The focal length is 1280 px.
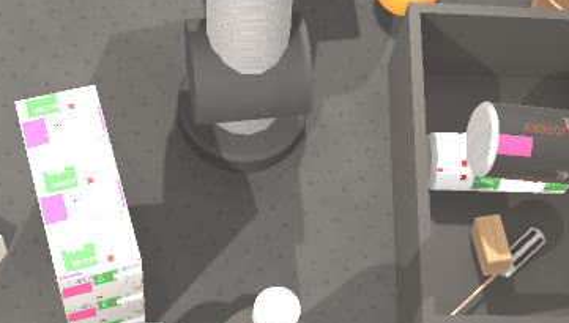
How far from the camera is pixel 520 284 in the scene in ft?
3.836

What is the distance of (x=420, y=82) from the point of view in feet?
3.645

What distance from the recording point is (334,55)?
1.251 m

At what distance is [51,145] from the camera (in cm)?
97.8

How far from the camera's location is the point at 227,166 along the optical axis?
117.8cm

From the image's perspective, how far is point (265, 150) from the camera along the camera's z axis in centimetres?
116.7

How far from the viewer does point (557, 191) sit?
1.181m
